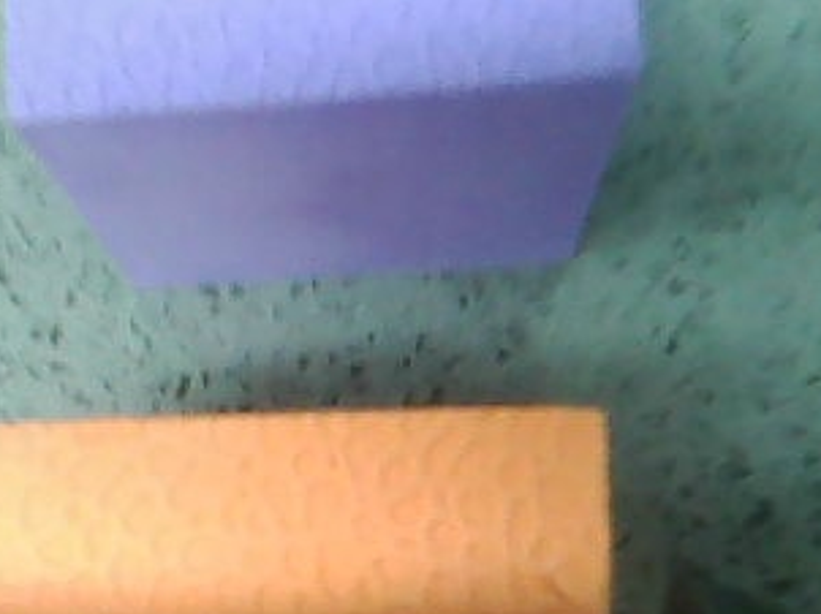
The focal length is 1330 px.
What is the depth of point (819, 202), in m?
0.178
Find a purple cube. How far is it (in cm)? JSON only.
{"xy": [324, 17], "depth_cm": 12.8}
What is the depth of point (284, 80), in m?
0.128
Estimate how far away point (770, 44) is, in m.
0.183
